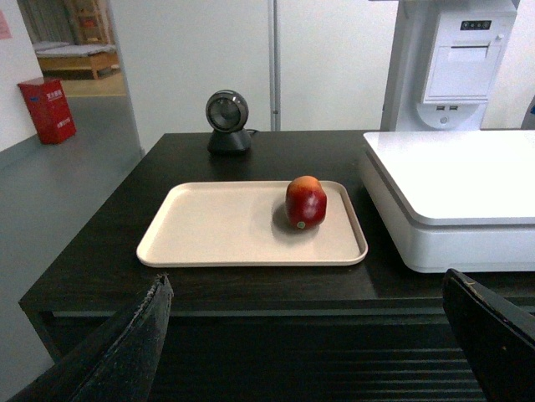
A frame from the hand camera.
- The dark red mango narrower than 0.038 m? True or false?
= false
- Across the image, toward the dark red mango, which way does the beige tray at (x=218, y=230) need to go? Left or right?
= right
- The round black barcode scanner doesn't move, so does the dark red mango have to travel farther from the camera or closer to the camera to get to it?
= farther
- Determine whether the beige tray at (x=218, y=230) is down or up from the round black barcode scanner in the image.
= down
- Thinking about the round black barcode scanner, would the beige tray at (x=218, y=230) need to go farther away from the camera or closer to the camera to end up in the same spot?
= farther
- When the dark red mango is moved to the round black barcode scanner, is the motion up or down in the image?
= up
